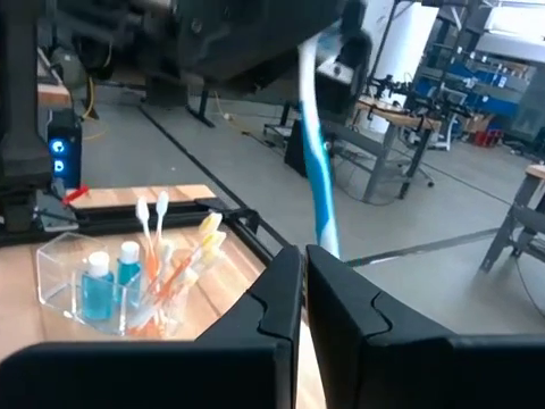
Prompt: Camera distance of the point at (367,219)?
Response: about 10.3 feet

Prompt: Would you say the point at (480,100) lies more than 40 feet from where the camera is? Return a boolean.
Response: false

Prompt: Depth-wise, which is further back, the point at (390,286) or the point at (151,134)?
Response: the point at (151,134)

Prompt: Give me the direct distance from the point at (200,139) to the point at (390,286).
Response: about 8.9 feet

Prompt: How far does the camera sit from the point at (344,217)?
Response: about 10.1 feet

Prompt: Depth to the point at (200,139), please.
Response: about 13.6 feet

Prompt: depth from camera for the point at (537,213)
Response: about 8.2 feet

